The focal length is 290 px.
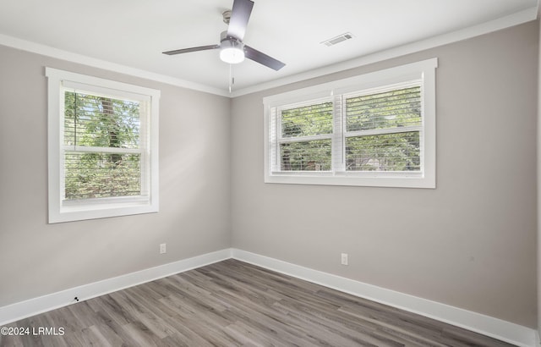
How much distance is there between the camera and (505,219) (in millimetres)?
2365

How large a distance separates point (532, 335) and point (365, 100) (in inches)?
96.4

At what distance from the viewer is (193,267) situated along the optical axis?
4082 mm

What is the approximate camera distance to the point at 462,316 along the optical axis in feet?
8.32

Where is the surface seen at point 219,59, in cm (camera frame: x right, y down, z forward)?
(-55, -123, 318)

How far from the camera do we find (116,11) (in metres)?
2.23

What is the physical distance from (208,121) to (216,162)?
2.01ft

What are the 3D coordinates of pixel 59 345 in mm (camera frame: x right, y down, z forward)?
(-1647, 1343, 2295)

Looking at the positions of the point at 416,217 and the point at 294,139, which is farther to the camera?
the point at 294,139

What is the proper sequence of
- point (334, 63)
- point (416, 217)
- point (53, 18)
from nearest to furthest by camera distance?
point (53, 18)
point (416, 217)
point (334, 63)

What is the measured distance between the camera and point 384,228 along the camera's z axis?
9.93 ft

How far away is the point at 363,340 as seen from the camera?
236 centimetres

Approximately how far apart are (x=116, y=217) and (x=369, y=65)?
3.29 meters

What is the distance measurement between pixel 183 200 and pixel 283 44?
2.39m

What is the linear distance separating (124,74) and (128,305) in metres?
2.54

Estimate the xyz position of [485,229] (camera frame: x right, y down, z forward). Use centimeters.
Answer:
(180, 47, 246)

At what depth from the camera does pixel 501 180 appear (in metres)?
2.38

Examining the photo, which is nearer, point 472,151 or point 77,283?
point 472,151

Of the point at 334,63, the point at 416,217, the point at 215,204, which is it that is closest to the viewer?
the point at 416,217

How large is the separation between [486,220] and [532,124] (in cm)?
82

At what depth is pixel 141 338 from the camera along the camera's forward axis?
2.40m

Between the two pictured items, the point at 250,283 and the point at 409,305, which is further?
the point at 250,283

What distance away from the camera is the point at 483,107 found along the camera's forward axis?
2.46m
